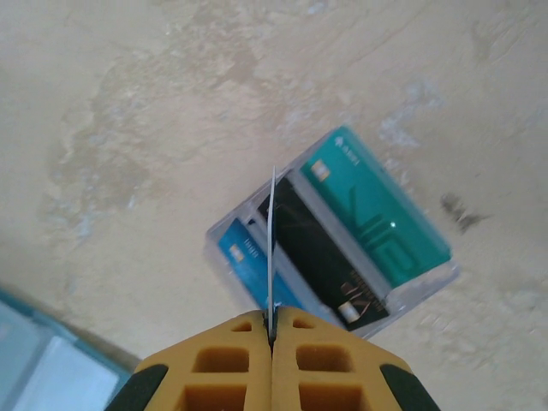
Prompt: How long is the teal credit card at (385, 222) physically? No need to be exact.
Response: about 3 inches

Prompt: 0.7 inches of clearance, enough for the teal credit card at (385, 222)? (Y/N)
Response: N

Prompt: Need depth of the teal credit card at (385, 222) from the camera. No need to be exact.
Response: about 7 inches

